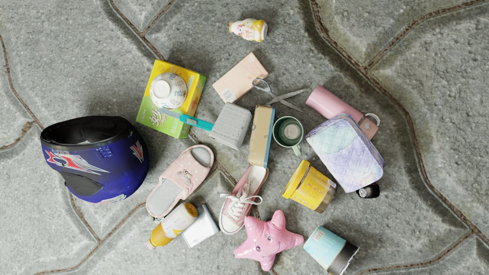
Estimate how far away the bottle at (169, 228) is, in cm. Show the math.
Endpoints: (148, 247), (194, 206)
Physical size ≈ 18.8 cm
Size in pixels = √((194 − 148)² + (247 − 206)²) = 62 px
Focal length ≈ 390 px
Distance from the camera = focal length × physical size ÷ size in pixels = 390 × 18.8 ÷ 62 = 118.3 cm
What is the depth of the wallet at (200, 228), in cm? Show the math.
Endpoints: (181, 235), (212, 217)
Physical size ≈ 11.2 cm
Size in pixels = √((212 − 181)² + (235 − 217)²) = 36 px
Distance from the camera = focal length × physical size ÷ size in pixels = 390 × 11.2 ÷ 36 = 121.3 cm
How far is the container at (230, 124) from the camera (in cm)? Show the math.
Endpoints: (239, 106), (224, 144)
Physical size ≈ 12.1 cm
Size in pixels = √((239 − 224)² + (144 − 106)²) = 41 px
Distance from the camera = focal length × physical size ÷ size in pixels = 390 × 12.1 ÷ 41 = 115.1 cm
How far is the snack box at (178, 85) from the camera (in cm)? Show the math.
Endpoints: (182, 67), (161, 132)
Physical size ≈ 21.3 cm
Size in pixels = √((182 − 161)² + (132 − 67)²) = 68 px
Distance from the camera = focal length × physical size ÷ size in pixels = 390 × 21.3 ÷ 68 = 122.2 cm
